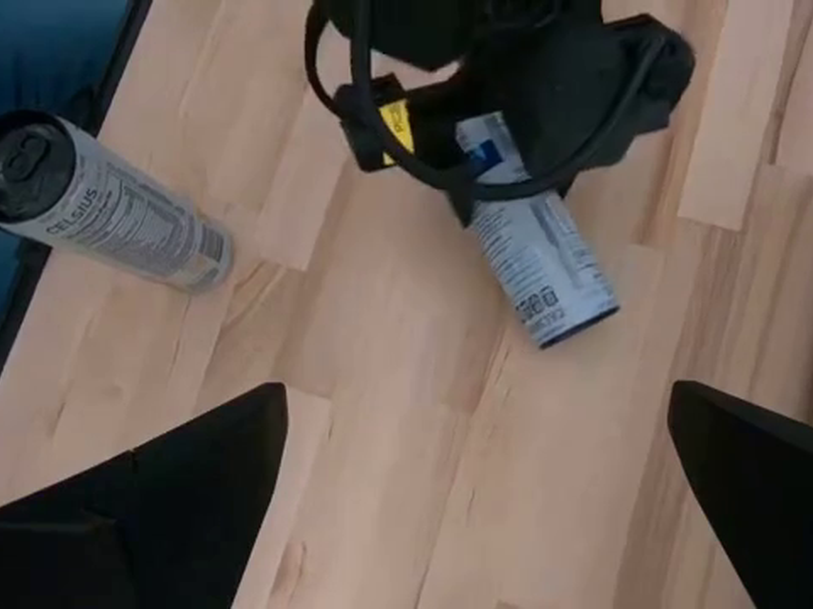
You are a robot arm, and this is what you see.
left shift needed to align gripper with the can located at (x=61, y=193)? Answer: yes
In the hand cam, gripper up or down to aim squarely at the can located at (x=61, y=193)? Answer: up
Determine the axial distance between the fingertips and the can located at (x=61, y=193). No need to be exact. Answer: 15 cm
